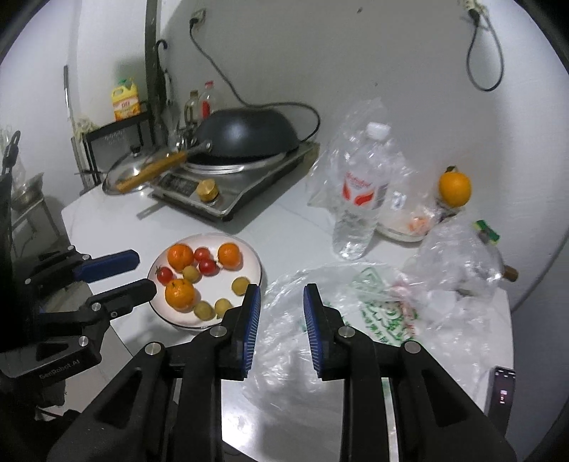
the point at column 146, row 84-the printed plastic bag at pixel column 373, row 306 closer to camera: the printed plastic bag at pixel column 373, row 306
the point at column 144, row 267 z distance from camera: 341 mm
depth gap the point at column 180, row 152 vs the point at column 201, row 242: 100 mm
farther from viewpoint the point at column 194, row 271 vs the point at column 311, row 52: the point at column 311, row 52
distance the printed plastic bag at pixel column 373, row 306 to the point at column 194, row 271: 275 mm
